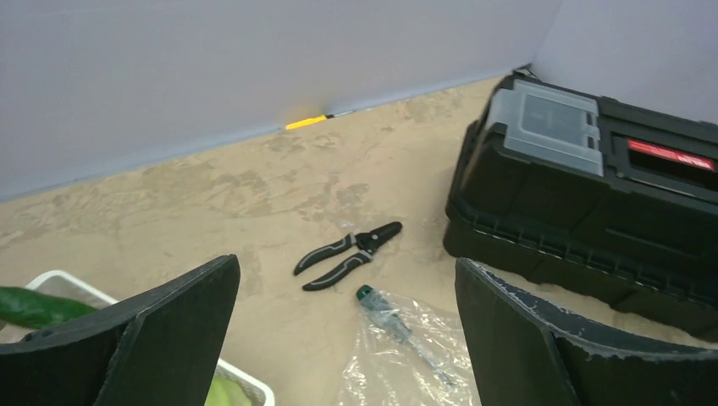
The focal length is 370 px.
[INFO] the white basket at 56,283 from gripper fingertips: 40.7 centimeters
